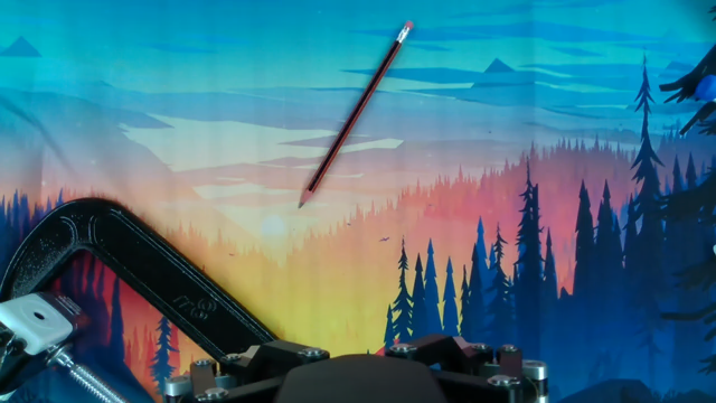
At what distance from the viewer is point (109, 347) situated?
0.439 metres

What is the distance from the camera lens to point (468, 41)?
0.445 meters

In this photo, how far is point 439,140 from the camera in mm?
447

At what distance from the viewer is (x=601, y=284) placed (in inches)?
17.74

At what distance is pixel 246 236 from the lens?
0.444m

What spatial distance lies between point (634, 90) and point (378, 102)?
0.745 feet

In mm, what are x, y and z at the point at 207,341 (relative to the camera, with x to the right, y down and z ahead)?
(-132, 113, 432)

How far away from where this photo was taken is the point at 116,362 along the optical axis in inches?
17.32

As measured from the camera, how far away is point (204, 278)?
0.433 meters

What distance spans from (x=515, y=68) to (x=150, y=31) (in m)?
0.319

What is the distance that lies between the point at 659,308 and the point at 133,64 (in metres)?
0.509

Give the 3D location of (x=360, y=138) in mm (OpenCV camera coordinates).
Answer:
(-1, -62, 445)

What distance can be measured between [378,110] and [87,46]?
0.257m

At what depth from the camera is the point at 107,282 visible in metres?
0.438

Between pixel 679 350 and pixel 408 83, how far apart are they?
1.115 ft

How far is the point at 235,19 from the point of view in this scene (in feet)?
1.446

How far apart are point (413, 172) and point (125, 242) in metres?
0.252

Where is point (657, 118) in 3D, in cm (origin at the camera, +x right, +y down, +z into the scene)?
(26.2, -8.0, 45.0)
